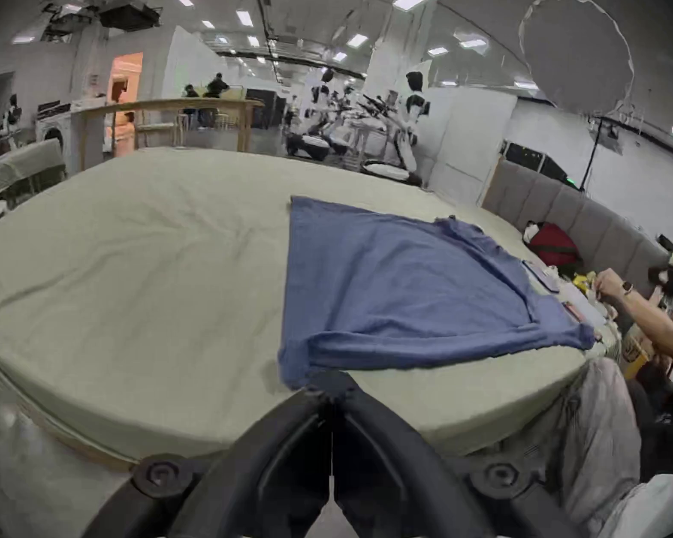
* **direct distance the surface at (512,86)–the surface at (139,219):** 373 inches
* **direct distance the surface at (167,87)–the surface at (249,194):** 282 inches
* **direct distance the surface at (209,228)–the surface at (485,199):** 60 inches
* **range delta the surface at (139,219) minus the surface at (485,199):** -37 inches
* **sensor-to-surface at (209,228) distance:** 15 inches
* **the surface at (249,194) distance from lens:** 22 inches
